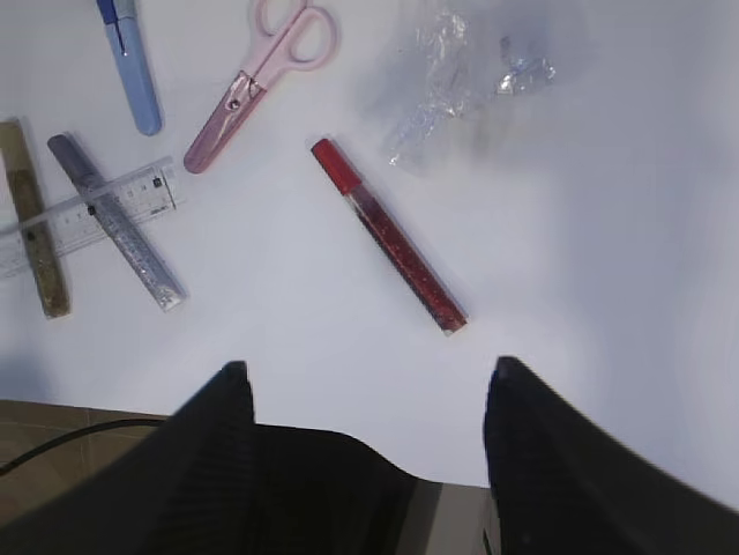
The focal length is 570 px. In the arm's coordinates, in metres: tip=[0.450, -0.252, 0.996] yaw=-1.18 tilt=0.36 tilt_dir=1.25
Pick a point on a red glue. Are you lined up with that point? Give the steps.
Red glue: at (387, 237)
Spot straight below the gripper: (459, 231)
Gap right in the image ≈ -0.038 m
Gap up in the image ≈ -0.004 m
Image right, in the arm's axes = (cos(yaw), sin(yaw)) = (cos(-1.18), sin(-1.18)) = (0.381, -0.925)
Image up, in the arm's axes = (-sin(yaw), cos(yaw)) = (0.925, 0.381)
Move = gap right × image right + gap up × image up = -0.038 × (0.381, -0.925) + (-0.004) × (0.925, 0.381) = (-0.018, 0.034) m
Goal = tip + move = (0.450, -0.252) + (-0.018, 0.034) = (0.432, -0.218) m
Length of the move = √((-0.018)² + 0.034²) = 0.038 m
Lined up (within 0.02 m)? 0.038 ≥ 0.02, so no
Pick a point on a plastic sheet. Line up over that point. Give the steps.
Plastic sheet: at (462, 69)
Spot straight below the gripper: (459, 231)
Gap right in the image ≈ -0.001 m
Gap up in the image ≈ 0.086 m
Image right, in the arm's axes = (cos(yaw), sin(yaw)) = (cos(-1.18), sin(-1.18)) = (0.381, -0.925)
Image up, in the arm's axes = (-sin(yaw), cos(yaw)) = (0.925, 0.381)
Move = gap right × image right + gap up × image up = -0.001 × (0.381, -0.925) + 0.086 × (0.925, 0.381) = (0.079, 0.034) m
Goal = tip + move = (0.450, -0.252) + (0.079, 0.034) = (0.529, -0.218) m
Length of the move = √(0.079² + 0.034²) = 0.086 m
Lined up already (within 0.02 m)? 0.086 ≥ 0.02, so no
